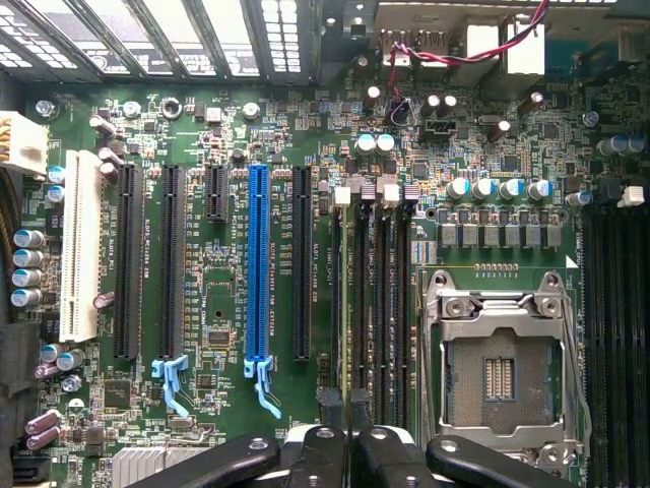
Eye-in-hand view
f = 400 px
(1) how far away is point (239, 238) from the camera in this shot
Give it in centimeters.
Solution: Roughly 19.5 cm.
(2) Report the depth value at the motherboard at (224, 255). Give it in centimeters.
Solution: That's 19.5 cm.
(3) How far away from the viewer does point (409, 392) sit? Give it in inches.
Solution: 7.5 in, roughly.
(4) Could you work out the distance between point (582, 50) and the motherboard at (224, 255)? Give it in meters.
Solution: Looks like 0.204 m.
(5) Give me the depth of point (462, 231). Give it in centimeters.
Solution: Maybe 19.5 cm.
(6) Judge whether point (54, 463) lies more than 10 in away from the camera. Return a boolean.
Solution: false
